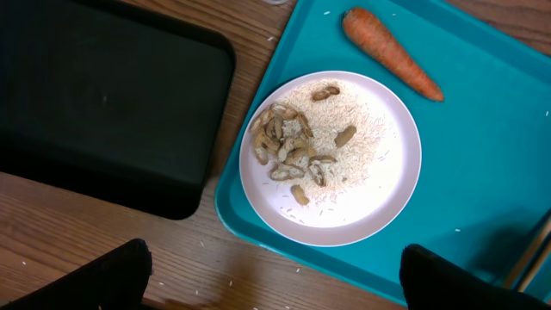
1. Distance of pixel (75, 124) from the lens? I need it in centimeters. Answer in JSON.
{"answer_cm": 30}
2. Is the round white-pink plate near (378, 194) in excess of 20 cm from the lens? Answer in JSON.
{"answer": true}
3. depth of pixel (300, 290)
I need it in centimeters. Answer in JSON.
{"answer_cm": 35}
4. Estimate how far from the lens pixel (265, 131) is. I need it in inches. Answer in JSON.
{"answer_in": 11}
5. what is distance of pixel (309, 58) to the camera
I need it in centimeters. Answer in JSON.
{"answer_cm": 28}
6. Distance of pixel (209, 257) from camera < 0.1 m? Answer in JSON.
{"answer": false}
